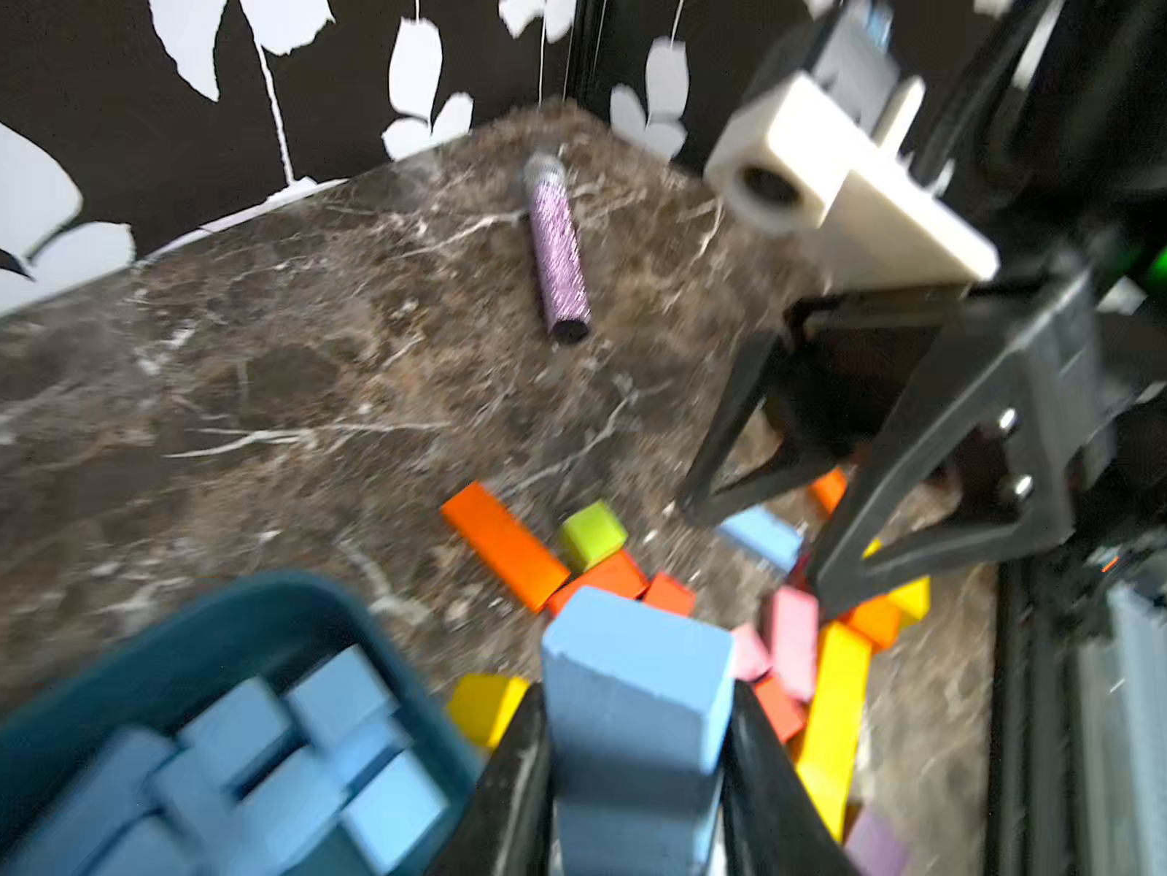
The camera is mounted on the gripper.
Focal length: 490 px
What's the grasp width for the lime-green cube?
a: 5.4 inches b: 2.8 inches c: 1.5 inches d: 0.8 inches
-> c
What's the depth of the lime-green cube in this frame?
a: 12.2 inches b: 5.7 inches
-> a
